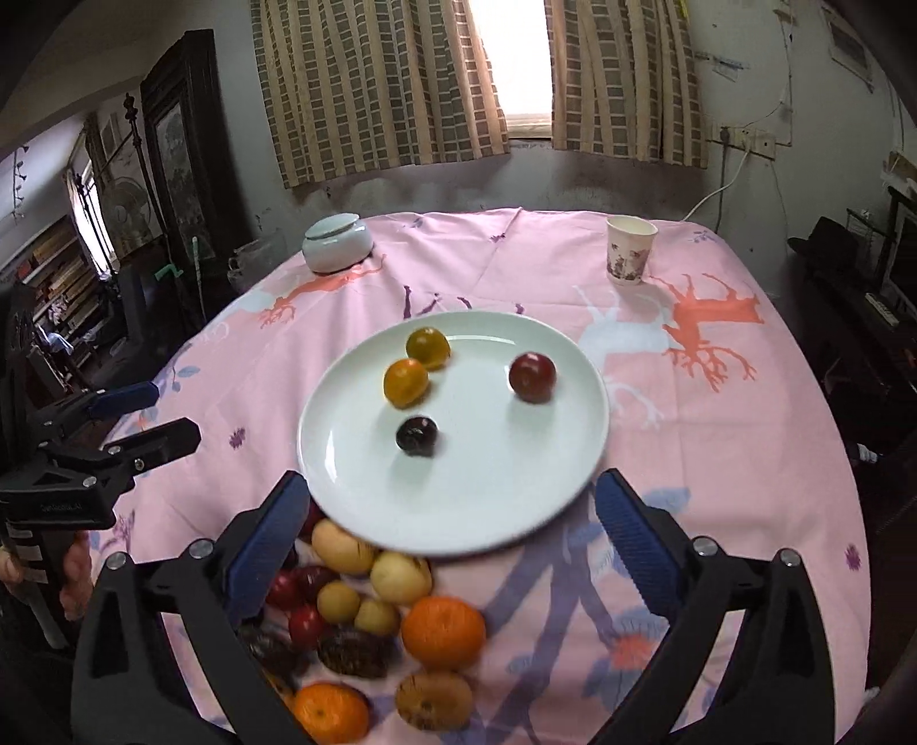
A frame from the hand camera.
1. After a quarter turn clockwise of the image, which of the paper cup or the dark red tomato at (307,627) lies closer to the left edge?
The dark red tomato.
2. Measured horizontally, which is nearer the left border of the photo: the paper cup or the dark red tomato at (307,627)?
The dark red tomato.
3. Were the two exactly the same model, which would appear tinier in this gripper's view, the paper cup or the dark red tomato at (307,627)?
The paper cup.
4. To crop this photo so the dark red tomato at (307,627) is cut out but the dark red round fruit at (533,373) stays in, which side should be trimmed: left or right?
Left.
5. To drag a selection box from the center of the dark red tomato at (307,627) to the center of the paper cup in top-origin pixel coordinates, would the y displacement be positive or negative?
Negative.
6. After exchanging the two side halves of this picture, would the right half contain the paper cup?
No.
